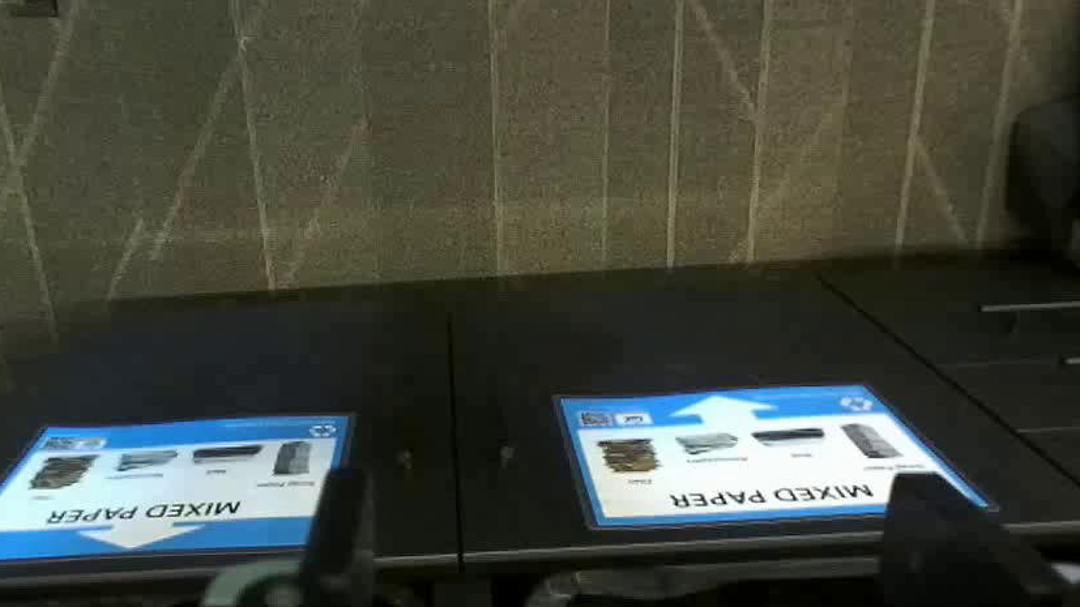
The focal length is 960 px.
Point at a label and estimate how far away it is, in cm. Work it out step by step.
Pixel: (762, 453)
Opposite edges: (576, 463), (926, 446)
Size in pixels = √((926 - 576)² + (463 - 446)²) = 350 px
Actual size ≈ 27.3 cm
Depth = focal length · actual size / size in pixels = 960 · 27.3 / 350 = 74.9 cm
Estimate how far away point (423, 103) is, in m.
1.18
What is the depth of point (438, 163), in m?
1.21
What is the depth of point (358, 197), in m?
1.22
